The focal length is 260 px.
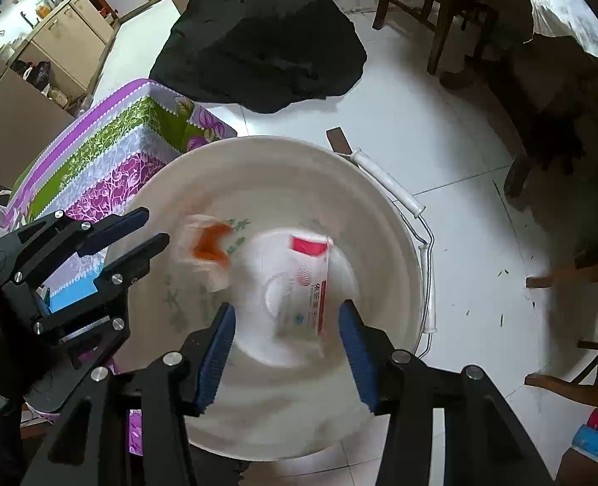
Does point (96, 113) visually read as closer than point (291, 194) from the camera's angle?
No

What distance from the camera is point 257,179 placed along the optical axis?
233 millimetres

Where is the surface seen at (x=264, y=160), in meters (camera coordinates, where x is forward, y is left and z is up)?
(0.198, 0.027, 0.066)

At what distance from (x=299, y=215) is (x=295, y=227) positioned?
0.032 metres

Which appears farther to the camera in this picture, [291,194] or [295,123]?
[295,123]

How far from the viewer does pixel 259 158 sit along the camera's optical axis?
0.196 meters

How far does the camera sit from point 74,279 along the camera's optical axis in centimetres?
24.6

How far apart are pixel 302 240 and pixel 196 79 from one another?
35.58 inches

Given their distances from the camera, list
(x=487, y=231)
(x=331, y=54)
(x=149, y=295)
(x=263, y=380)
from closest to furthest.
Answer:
(x=149, y=295) → (x=263, y=380) → (x=487, y=231) → (x=331, y=54)

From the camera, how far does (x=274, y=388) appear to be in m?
0.258

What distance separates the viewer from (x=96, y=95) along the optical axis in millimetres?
1159

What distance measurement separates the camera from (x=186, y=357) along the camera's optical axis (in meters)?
0.076

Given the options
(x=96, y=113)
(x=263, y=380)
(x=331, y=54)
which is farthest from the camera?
(x=331, y=54)

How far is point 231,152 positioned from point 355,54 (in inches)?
38.67

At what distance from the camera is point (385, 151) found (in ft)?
2.566

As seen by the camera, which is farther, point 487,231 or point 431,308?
point 487,231

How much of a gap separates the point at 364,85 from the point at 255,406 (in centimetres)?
104.7

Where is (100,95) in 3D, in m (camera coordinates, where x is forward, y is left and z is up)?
(1.149, 1.356, 1.037)

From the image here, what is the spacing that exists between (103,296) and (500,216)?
0.996m

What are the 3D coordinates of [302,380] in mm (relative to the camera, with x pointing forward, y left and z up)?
(274, -6, -163)

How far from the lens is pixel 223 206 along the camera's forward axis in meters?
0.272

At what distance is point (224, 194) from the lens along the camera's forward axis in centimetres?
25.1

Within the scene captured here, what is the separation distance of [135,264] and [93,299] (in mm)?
36
